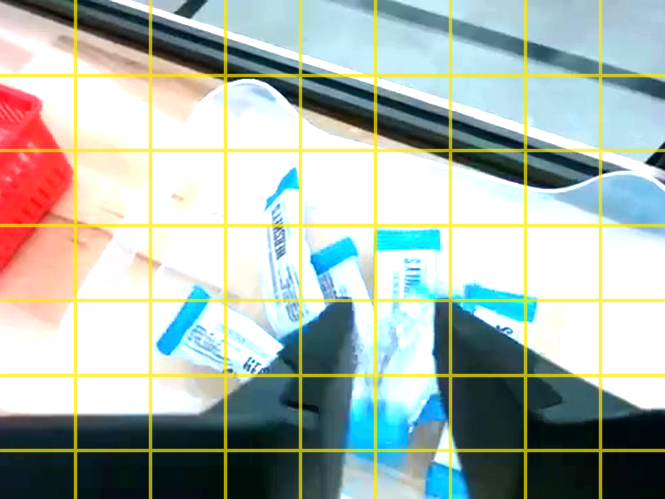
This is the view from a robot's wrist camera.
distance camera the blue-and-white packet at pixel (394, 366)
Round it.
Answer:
Approx. 8 inches.
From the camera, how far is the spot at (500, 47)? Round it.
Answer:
Approx. 57 inches.
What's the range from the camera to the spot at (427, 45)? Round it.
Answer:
Approx. 58 inches.
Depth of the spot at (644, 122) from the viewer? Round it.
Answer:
Approx. 50 inches.
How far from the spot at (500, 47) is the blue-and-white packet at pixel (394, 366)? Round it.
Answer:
Approx. 60 inches.
